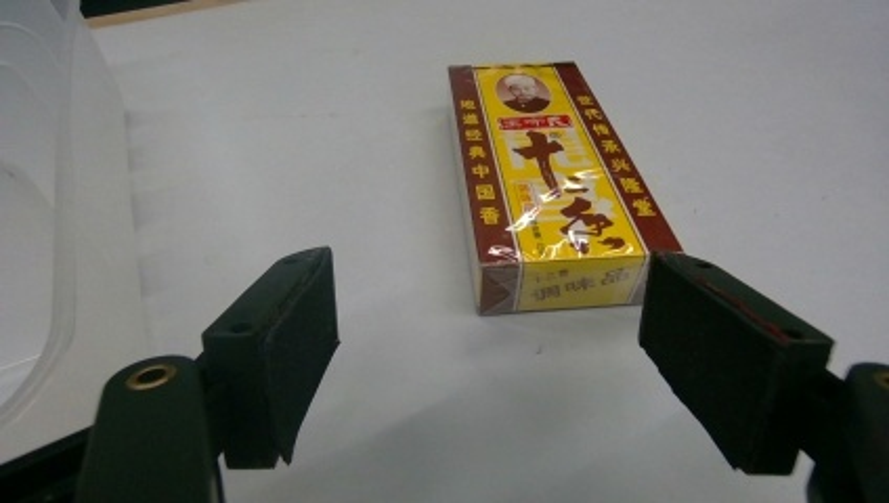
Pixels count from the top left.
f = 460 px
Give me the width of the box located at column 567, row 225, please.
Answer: 59 mm
